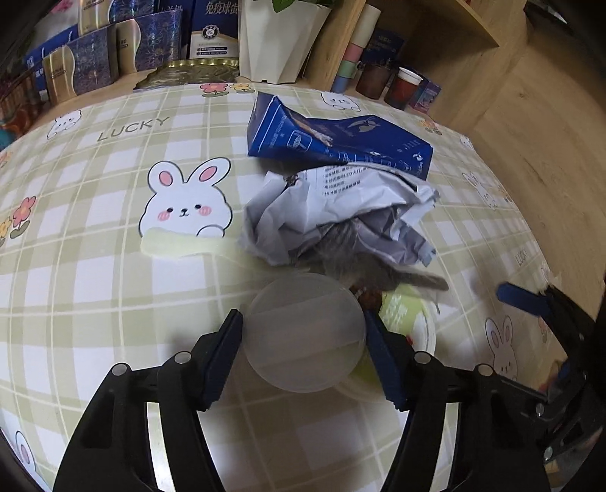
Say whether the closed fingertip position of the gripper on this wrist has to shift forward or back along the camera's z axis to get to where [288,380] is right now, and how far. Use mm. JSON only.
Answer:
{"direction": "back", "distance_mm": 21}

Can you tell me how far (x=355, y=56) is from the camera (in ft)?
1.156

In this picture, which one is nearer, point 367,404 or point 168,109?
point 367,404

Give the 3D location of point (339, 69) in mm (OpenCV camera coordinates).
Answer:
(80, -387, 380)

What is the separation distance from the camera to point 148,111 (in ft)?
0.682

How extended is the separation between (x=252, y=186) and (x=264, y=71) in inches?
13.27

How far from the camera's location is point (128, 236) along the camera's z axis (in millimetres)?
131

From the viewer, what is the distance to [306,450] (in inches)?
3.78

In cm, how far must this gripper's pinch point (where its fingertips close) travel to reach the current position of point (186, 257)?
8.0

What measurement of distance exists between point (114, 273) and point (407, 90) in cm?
66.3

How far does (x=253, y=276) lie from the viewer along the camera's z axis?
0.143 meters

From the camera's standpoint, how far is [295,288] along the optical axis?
0.133 meters

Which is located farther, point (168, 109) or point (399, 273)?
point (168, 109)

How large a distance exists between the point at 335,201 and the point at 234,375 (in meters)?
0.114

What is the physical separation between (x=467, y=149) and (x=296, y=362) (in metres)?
0.651

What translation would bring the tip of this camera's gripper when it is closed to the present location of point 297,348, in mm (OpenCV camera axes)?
(-2, 17, -14)

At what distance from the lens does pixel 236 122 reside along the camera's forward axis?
0.225 meters

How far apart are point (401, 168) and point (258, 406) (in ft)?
0.597

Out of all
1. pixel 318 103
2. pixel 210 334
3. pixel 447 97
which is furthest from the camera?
pixel 447 97

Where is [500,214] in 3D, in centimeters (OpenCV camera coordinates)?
(38.3, -7.2, 32.2)

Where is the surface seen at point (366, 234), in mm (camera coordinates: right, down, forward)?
(43, -11, 151)

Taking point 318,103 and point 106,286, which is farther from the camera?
point 318,103

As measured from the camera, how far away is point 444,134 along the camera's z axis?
43.8cm

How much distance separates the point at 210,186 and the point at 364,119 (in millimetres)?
186

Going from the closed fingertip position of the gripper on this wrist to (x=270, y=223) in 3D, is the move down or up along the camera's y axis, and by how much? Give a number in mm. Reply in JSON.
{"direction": "up", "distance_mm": 49}

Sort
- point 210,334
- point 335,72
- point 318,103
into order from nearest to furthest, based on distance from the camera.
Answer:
1. point 210,334
2. point 318,103
3. point 335,72

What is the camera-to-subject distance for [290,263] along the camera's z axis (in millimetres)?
152
